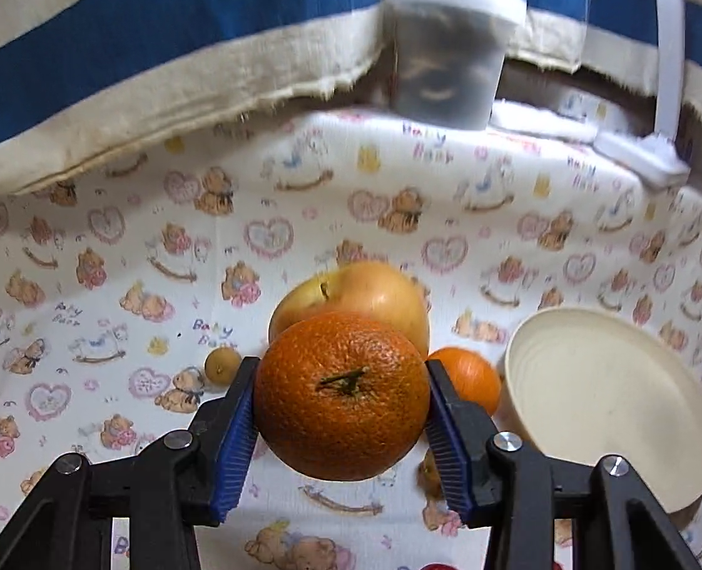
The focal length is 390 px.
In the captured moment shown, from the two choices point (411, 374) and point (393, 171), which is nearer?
point (411, 374)

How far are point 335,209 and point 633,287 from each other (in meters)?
0.309

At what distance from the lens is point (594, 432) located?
0.208 m

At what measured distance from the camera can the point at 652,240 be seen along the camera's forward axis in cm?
28.8

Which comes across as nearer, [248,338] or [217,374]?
[217,374]

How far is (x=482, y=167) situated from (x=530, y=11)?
0.148 meters

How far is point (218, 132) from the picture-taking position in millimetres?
226

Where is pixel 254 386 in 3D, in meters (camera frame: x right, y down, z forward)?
(-0.028, 0.030, 0.107)

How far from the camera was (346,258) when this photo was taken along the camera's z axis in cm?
28.6

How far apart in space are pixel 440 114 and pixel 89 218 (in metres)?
0.276

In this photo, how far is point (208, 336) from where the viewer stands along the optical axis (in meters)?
0.258

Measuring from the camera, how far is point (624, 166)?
0.870 ft

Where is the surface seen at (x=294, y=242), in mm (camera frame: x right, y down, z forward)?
(-41, -31, 276)

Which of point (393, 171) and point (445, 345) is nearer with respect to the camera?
point (393, 171)

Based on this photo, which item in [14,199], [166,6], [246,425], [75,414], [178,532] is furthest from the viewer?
[14,199]

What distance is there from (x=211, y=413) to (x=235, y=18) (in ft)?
0.638

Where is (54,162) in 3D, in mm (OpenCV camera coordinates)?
(-179, -72, 173)

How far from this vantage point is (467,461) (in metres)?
0.076

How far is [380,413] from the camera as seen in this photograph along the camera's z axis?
0.097 meters

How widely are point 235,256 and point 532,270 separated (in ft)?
0.791

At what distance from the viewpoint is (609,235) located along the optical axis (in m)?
0.283

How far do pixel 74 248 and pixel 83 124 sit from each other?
12.8 cm

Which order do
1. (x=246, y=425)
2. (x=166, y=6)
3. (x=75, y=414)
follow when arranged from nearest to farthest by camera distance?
(x=246, y=425), (x=166, y=6), (x=75, y=414)
